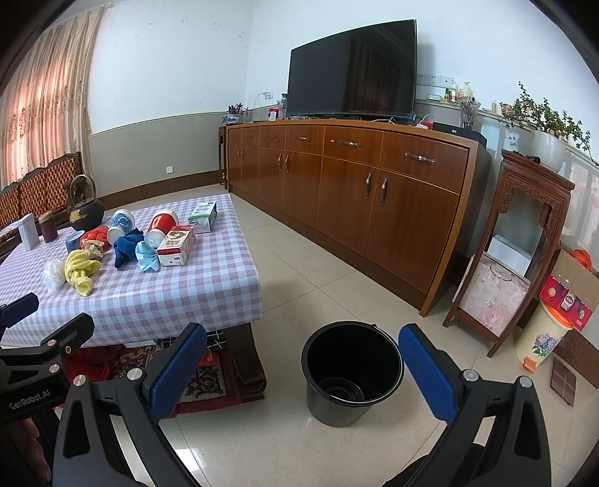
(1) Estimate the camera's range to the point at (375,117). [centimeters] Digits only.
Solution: 110.0
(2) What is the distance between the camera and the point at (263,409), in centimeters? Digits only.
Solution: 55.5
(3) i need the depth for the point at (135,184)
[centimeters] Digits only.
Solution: 211.6
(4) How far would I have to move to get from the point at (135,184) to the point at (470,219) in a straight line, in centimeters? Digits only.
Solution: 311.3
